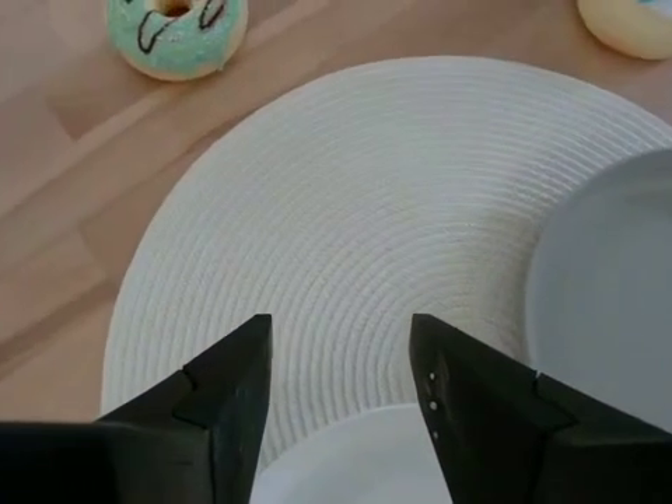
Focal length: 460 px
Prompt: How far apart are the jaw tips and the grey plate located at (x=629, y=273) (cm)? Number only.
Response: 22

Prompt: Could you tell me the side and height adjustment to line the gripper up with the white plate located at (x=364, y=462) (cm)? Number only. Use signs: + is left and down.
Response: (-3, 11)

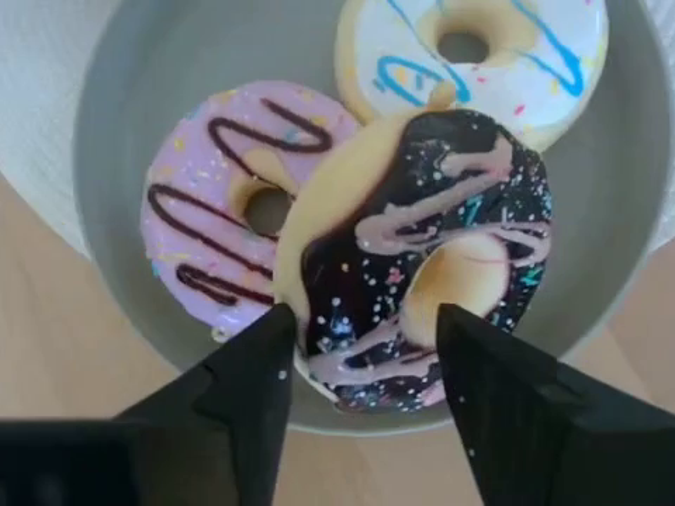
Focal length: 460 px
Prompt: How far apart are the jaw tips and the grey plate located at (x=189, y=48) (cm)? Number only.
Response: 14

